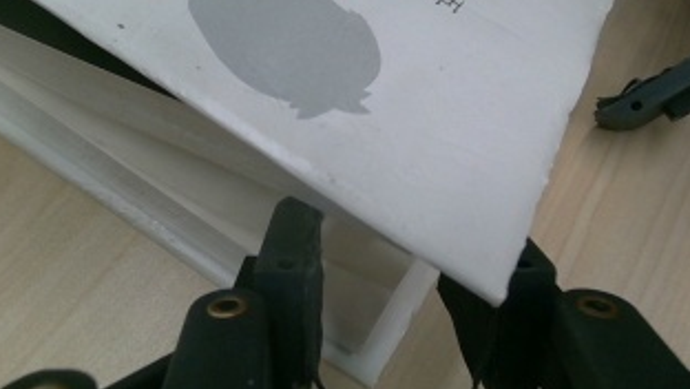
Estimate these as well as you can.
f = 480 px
How much distance separates the camera from the spot at pixel (622,47)?
a. 19.4 cm
b. 12.0 cm
Answer: a. 19.4 cm
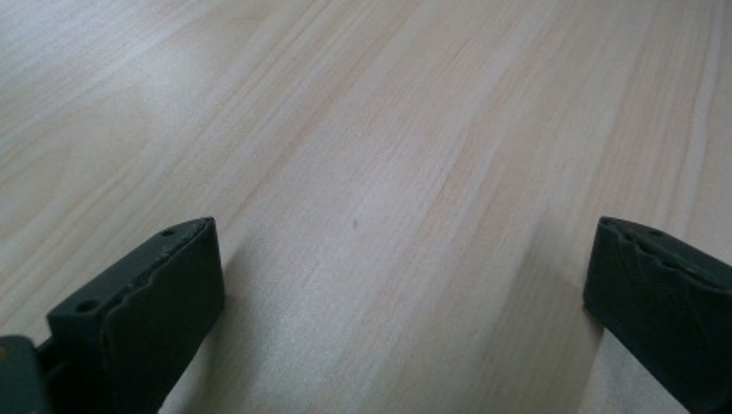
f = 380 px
How much distance separates the camera from the spot at pixel (68,283)?
a. 10.0 cm
b. 18.6 cm
Answer: a. 10.0 cm
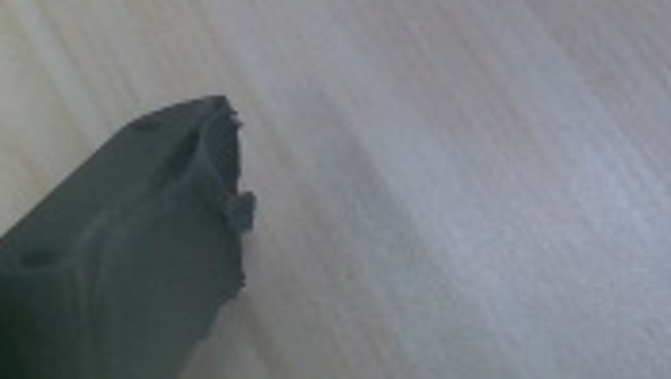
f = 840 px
How much distance separates the camera from the spot at pixel (603,101)?
a. 11.2 cm
b. 15.8 cm
Answer: a. 11.2 cm
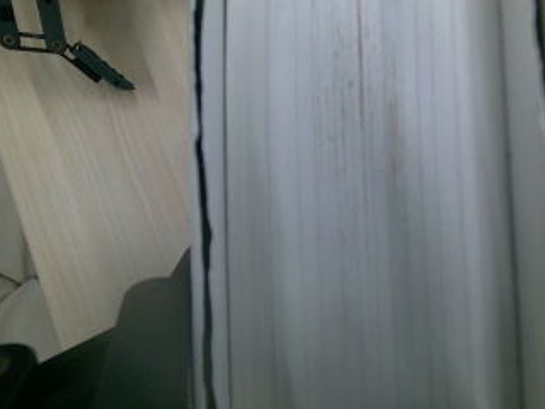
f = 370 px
How much distance separates the camera from the spot at pixel (133,82)?
a. 12.4 cm
b. 26.6 cm
c. 5.7 cm
d. 57.4 cm
Answer: b. 26.6 cm
